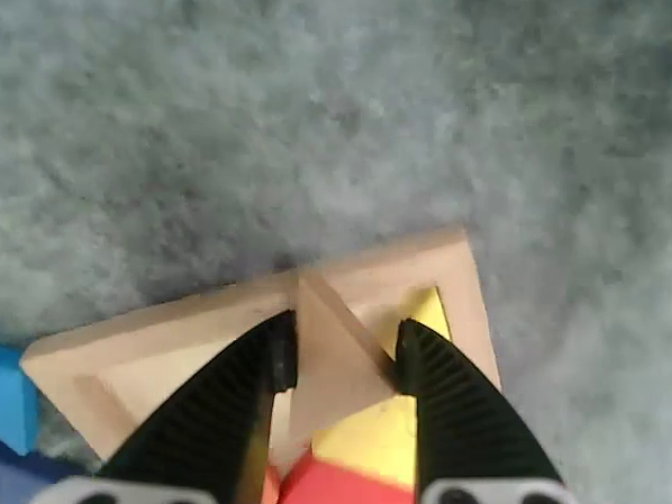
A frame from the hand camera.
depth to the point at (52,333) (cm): 15.2
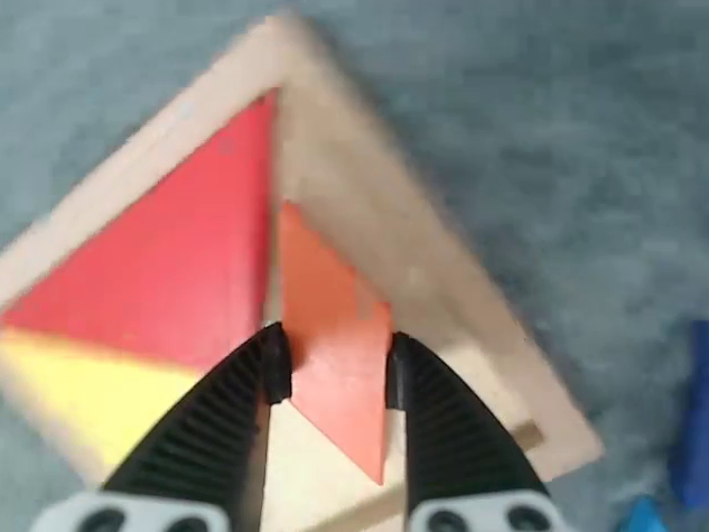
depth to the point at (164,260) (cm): 12.9
